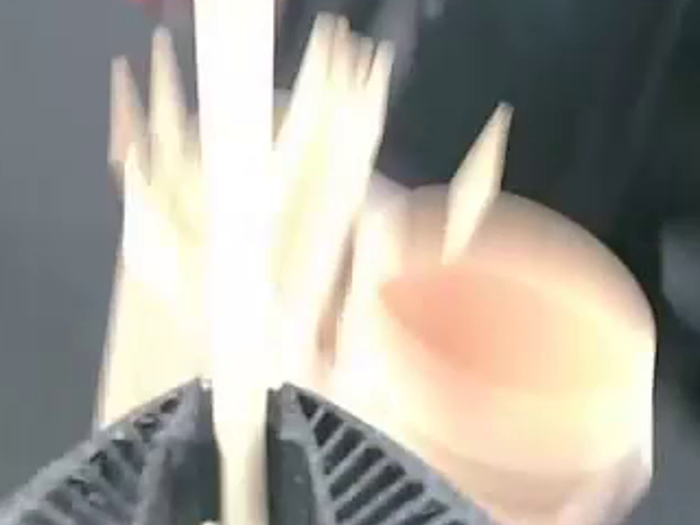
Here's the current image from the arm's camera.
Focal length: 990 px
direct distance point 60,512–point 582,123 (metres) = 0.684
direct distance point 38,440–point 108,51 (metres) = 0.262
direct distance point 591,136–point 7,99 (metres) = 0.429
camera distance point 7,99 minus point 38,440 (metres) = 0.129
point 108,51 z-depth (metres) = 0.555
